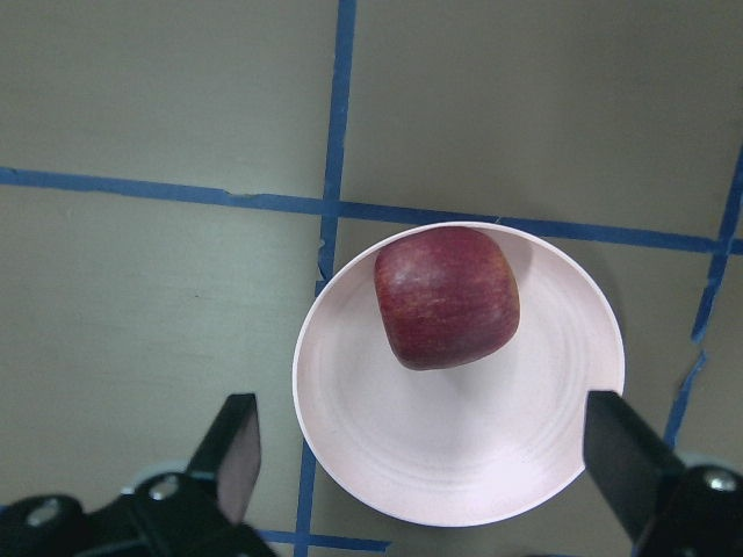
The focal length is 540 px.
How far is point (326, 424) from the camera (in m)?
0.345
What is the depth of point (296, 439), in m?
0.366
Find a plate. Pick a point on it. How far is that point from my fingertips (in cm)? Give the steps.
Where the fingertips would meet: pixel (419, 408), depth ≈ 15.9 cm
Plate: pixel (466, 446), depth ≈ 35.9 cm
Forward = object depth - fingertip depth = 35.9 - 15.9 = 20.0 cm
Right of the fingertips ≈ 4.5 cm
Down from the fingertips ≈ 7.4 cm
Distance = √(forward² + right² + down²) = √(20.0² + 4.5² + 7.4²) = 21.8 cm
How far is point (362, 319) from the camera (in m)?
0.334
